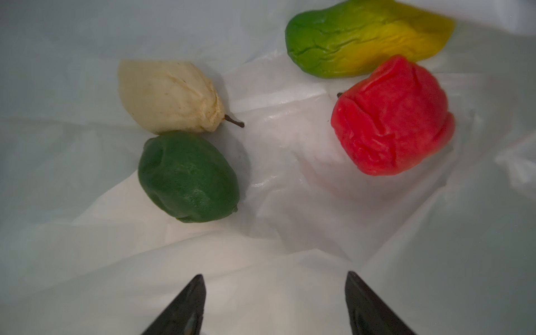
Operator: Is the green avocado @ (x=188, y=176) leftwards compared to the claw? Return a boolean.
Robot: True
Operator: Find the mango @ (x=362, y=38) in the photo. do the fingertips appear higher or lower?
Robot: Lower
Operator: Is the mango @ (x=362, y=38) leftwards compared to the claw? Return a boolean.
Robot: False
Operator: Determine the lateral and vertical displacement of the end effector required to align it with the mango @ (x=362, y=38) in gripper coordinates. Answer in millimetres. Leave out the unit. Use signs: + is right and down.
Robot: (69, -109)
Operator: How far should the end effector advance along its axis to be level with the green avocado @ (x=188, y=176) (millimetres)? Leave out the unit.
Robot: 69
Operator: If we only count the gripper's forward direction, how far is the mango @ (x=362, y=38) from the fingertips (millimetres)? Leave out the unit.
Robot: 104
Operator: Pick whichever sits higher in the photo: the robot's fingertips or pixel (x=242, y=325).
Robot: The robot's fingertips
